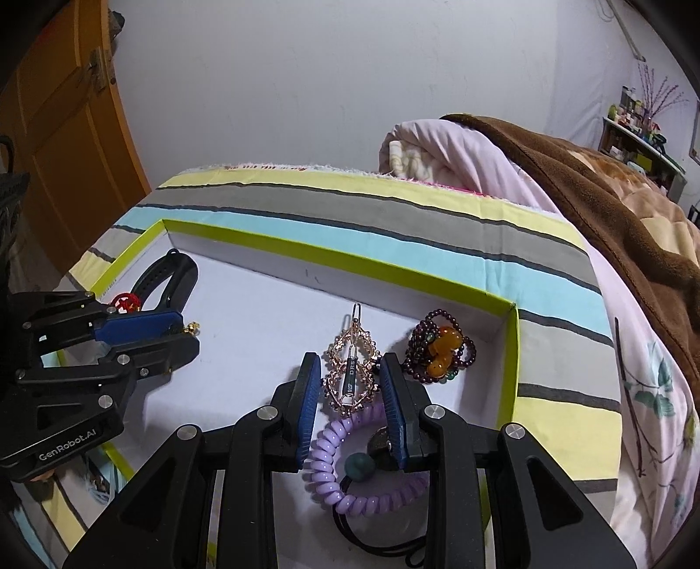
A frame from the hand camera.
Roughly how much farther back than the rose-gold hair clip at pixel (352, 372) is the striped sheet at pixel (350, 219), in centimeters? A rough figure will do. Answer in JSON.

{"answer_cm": 10}

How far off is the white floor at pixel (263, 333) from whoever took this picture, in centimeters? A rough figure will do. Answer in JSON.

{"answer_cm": 15}

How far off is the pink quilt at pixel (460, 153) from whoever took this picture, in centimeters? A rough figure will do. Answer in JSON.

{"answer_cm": 38}

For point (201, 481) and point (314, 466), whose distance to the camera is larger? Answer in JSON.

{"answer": "point (314, 466)"}

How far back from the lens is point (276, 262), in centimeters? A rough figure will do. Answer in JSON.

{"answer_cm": 17}

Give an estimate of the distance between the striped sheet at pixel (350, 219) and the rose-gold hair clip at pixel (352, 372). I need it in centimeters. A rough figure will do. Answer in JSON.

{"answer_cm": 14}

